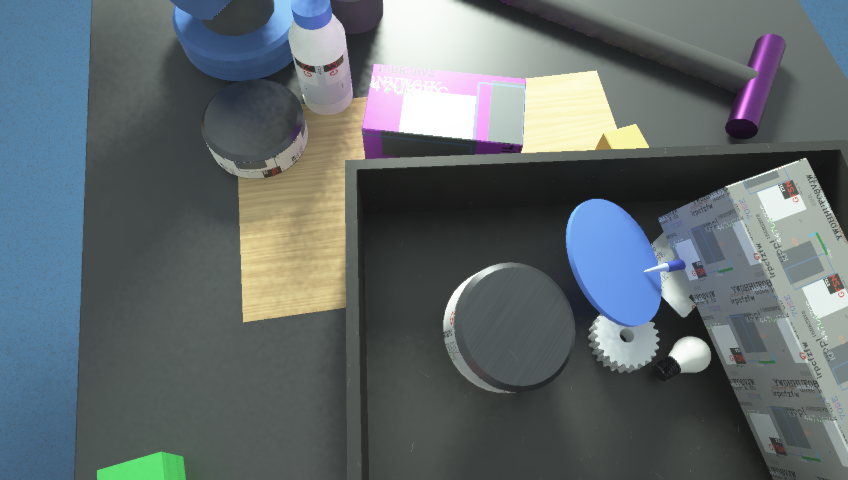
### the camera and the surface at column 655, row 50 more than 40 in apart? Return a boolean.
false

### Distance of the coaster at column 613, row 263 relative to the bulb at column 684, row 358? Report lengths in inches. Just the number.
3.6

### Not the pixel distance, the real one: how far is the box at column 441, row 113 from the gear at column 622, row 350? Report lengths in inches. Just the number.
8.8

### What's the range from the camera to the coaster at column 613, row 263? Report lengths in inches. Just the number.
16.1

